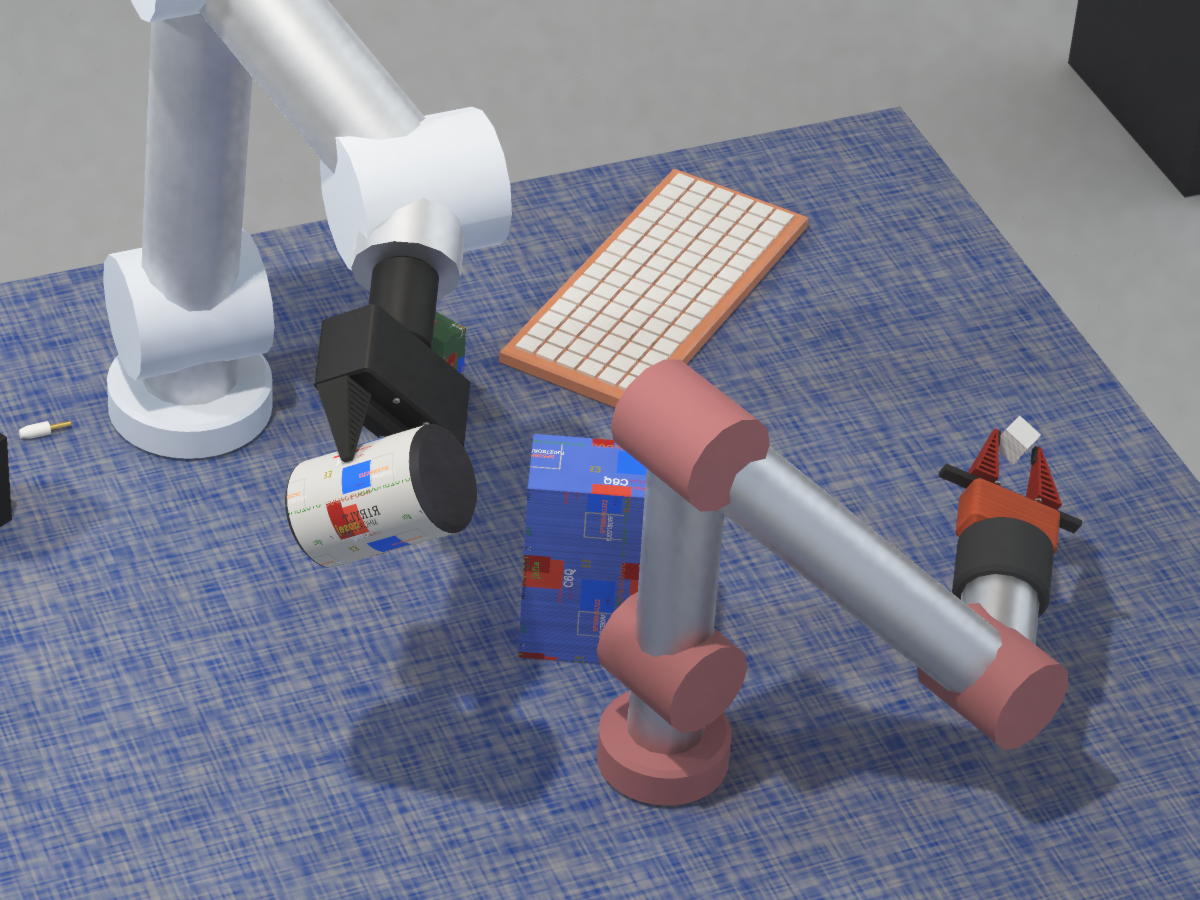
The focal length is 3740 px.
more distant: the can or the plug = The plug
the can span across = 0.07 meters
the can max extent = 0.13 meters
